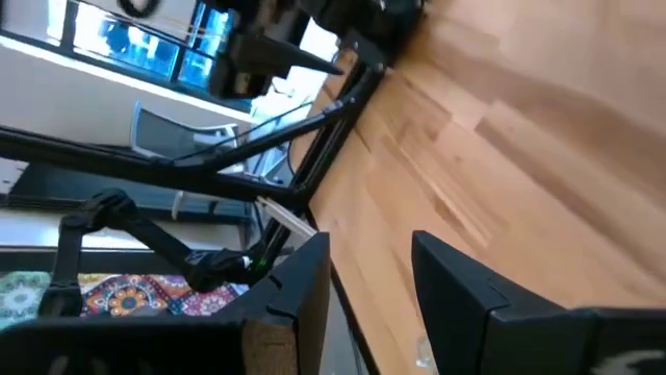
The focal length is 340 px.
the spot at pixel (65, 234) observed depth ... 582 millimeters
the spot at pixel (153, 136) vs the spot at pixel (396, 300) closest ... the spot at pixel (396, 300)
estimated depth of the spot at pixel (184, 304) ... 2081 millimeters
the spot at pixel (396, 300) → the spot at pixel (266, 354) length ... 446 millimeters
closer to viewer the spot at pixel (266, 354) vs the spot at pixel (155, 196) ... the spot at pixel (266, 354)
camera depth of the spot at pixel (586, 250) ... 292 millimeters
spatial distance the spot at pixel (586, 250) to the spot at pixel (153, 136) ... 2318 millimeters
